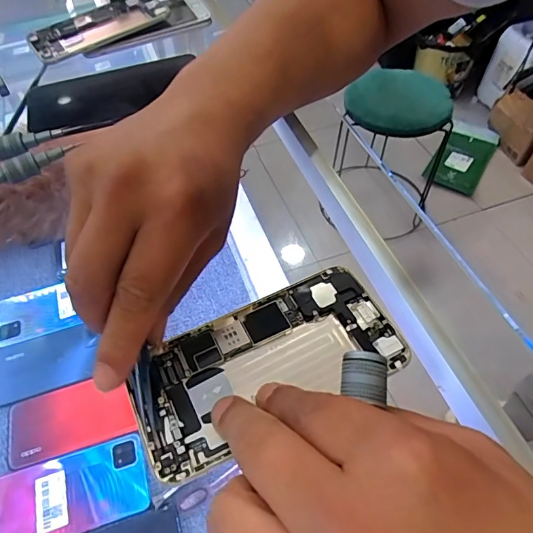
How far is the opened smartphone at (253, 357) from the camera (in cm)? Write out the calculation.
Opposite edges: (140, 434), (383, 312)
Real size across the line of sight ≈ 14.0 cm
Size in the image = √((383 - 140)² + (434 - 312)²) = 272 px
Focal length ≈ 430 px
Distance = focal length · real size / size in the image = 430 · 14.0 / 272 = 22.1 cm
